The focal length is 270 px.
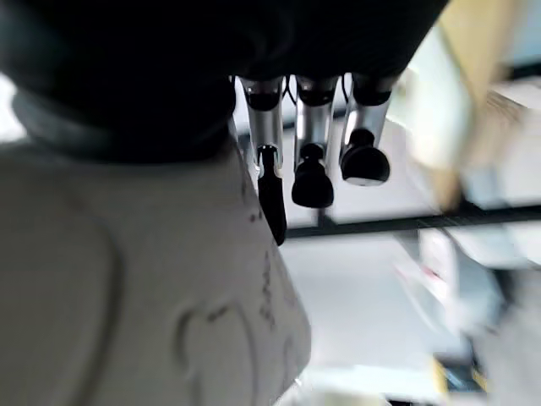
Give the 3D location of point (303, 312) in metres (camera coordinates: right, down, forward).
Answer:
(0.019, 0.041, 0.110)

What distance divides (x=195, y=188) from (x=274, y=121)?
0.069 meters

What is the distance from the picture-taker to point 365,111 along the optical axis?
11.4cm

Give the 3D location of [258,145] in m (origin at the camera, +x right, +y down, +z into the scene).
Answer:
(0.000, -0.035, 0.135)

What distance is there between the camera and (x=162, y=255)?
6.1 centimetres

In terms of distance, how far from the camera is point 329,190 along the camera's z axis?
0.131 metres

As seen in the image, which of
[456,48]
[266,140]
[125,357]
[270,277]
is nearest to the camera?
[125,357]

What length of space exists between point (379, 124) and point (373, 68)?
63 mm

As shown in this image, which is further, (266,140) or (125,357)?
(266,140)

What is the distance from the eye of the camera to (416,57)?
0.251 m

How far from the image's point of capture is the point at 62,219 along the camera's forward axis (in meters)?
0.052

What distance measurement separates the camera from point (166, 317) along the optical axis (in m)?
0.059

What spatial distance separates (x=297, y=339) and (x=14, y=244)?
0.090 m

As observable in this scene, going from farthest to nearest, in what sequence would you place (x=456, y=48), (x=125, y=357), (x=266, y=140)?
1. (x=456, y=48)
2. (x=266, y=140)
3. (x=125, y=357)

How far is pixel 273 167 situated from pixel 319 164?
0.023 m

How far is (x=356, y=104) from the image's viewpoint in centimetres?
11.5

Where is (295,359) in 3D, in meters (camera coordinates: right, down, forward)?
(0.014, 0.055, 0.101)

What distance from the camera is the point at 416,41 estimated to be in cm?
6.1

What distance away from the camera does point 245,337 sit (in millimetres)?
74

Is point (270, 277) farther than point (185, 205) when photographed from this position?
Yes

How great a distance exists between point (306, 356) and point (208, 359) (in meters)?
0.059

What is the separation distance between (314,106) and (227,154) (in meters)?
0.059

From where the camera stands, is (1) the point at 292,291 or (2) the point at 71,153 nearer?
(2) the point at 71,153
